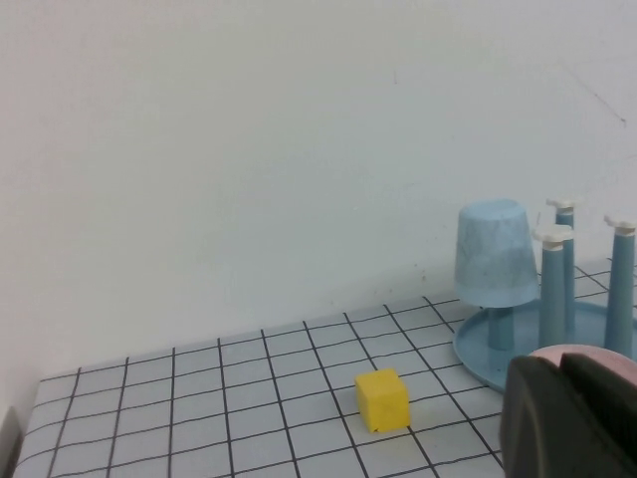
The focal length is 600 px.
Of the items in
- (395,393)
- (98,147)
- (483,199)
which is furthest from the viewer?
(483,199)

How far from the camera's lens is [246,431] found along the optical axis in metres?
0.478

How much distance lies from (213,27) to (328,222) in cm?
21.0

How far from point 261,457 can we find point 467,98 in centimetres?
38.7

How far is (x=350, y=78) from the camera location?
567 mm

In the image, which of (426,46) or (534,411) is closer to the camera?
(534,411)

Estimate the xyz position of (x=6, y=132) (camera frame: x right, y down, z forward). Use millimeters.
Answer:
(-264, -94, 513)

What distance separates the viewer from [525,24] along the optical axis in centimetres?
59.1

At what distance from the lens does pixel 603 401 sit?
0.093 metres

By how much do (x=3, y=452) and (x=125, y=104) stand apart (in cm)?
32.3

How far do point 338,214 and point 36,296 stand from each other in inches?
11.56

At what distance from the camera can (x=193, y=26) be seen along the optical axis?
52.1 centimetres

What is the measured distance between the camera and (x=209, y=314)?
0.608 meters

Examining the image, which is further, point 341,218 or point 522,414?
point 341,218

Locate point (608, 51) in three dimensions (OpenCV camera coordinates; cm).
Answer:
(29.4, -19.8, 62.3)

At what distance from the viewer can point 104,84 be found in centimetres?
51.9

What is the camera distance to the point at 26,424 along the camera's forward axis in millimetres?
589

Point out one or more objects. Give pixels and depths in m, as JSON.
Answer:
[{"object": "cup stand", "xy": [518, 344], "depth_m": 0.548}]
